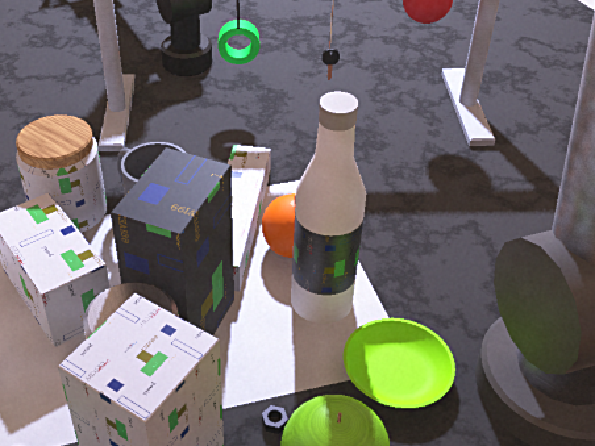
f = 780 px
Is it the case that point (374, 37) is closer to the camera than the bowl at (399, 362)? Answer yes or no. no
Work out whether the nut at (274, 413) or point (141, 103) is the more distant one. point (141, 103)
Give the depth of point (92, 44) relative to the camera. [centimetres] 111.7 centimeters
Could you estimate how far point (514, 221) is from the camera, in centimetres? 86.8 centimeters
